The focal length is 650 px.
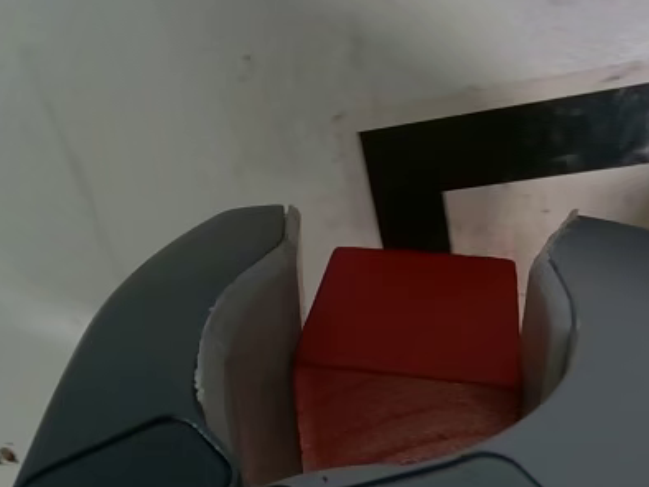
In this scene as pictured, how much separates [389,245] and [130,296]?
9.2 centimetres

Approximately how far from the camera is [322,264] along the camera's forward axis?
0.585 ft

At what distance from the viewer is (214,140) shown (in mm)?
166

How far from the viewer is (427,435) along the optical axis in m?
0.107

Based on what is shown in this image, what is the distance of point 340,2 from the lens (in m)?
0.146

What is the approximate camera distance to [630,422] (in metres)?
0.065

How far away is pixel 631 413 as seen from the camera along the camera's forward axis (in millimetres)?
66

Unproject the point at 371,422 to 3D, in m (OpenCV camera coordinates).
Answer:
(0.008, 0.030, 0.109)

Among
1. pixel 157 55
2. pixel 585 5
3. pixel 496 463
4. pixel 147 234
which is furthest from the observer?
pixel 147 234

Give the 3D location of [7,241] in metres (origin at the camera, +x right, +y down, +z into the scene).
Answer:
(-0.098, -0.001, 0.195)

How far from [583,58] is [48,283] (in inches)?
6.43

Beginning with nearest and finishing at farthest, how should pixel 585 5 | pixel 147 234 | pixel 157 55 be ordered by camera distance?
pixel 585 5
pixel 157 55
pixel 147 234

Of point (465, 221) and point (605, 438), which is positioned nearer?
point (605, 438)

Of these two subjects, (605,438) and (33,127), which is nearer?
(605,438)

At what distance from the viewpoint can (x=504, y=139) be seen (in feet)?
0.501

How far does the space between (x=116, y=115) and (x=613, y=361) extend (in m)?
0.138

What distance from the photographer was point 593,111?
0.480 feet

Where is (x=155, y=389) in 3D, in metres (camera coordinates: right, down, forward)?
(-0.020, 0.018, 0.076)

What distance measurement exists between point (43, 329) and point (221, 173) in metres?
0.091

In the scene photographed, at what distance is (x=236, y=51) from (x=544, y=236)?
0.288 ft

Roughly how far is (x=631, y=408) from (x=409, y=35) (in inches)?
4.03

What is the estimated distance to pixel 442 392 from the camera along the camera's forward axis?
0.341 ft

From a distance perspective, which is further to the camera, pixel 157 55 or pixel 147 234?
pixel 147 234
